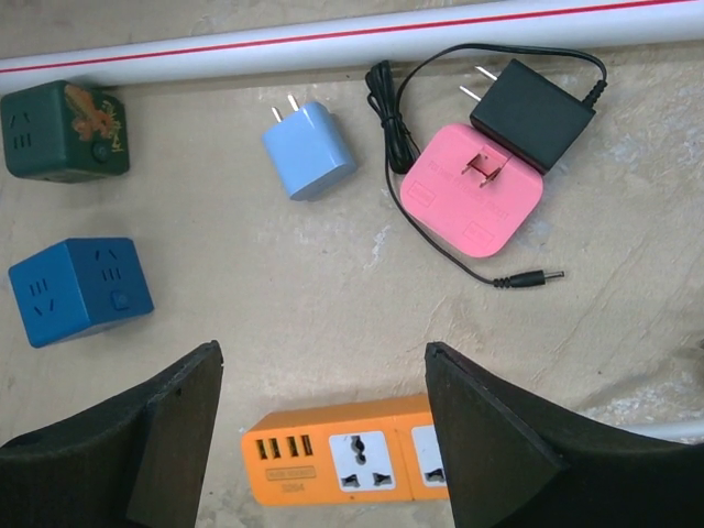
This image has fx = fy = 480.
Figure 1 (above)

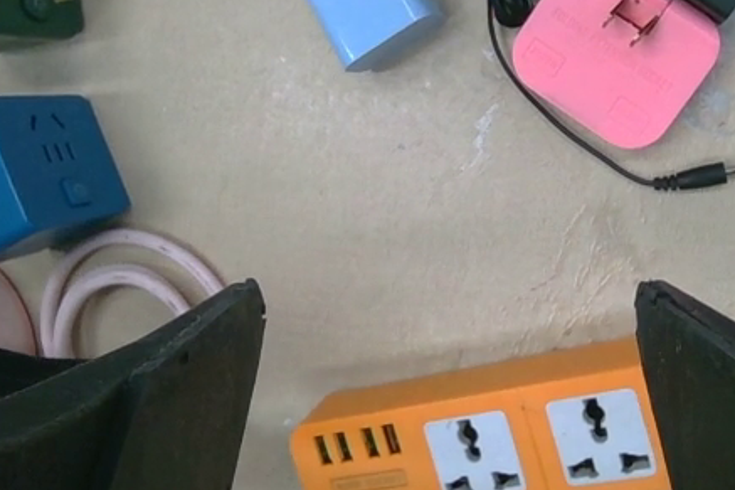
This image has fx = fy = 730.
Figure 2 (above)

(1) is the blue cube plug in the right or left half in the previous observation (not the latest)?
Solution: left
